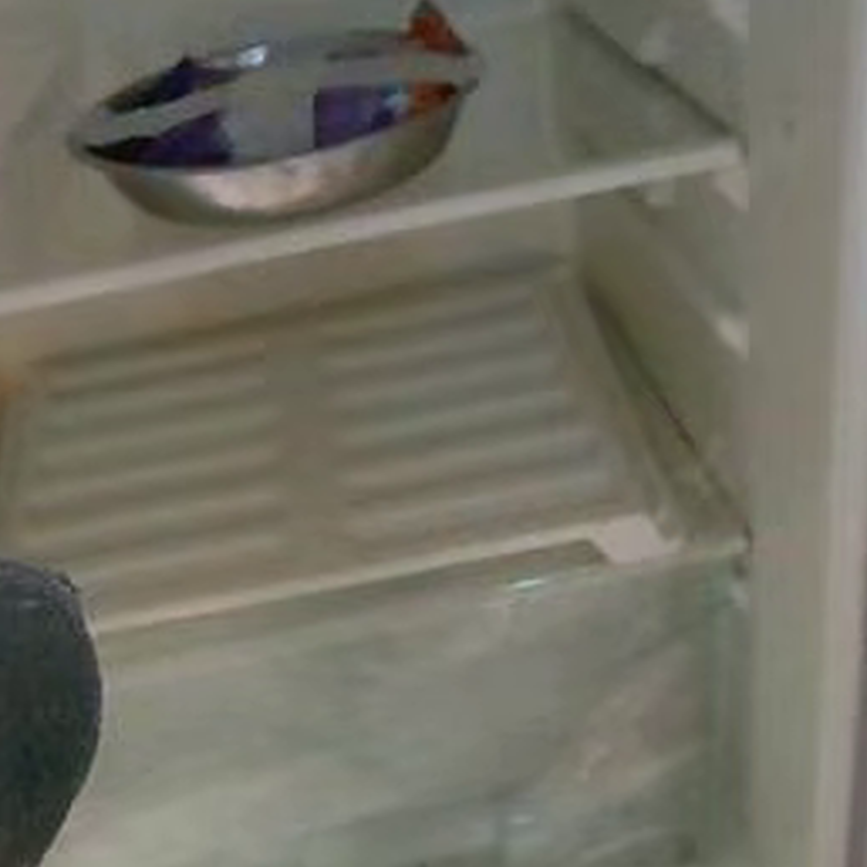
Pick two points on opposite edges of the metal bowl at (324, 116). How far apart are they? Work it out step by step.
Actual size ~ 14.2 cm
Edges: (98, 169), (476, 82)
Apparent size = sqrt((476 - 98)**2 + (169 - 82)**2) = 388 px
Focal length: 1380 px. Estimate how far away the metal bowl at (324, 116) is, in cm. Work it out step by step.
Depth = focal length * actual size / apparent size = 1380 * 14.2 / 388 = 50.5 cm
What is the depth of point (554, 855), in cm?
71.2
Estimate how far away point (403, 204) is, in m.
0.495
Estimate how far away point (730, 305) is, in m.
0.548
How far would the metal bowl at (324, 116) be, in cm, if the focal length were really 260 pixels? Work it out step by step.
Depth = focal length * actual size / apparent size = 260 * 14.2 / 388 = 9.5 cm
